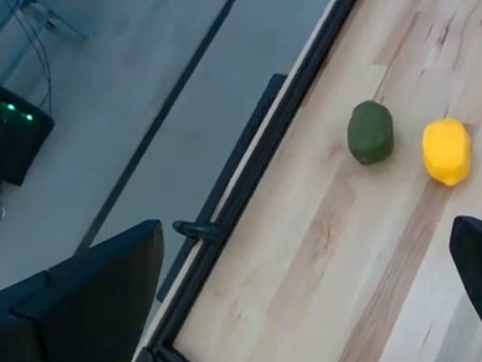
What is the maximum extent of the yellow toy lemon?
close to 6.7cm

